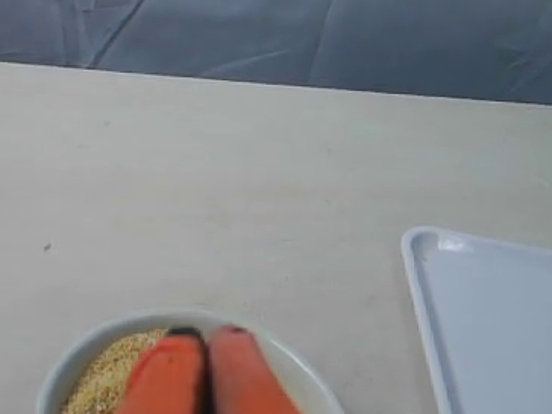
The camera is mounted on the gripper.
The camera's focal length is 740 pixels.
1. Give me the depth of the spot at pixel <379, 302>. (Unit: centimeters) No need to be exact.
47
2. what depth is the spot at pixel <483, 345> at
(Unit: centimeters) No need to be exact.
46
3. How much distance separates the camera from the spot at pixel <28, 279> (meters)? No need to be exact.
0.41
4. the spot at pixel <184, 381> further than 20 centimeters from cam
No
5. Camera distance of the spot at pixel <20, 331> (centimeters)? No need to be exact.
38
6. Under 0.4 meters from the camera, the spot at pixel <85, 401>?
Yes
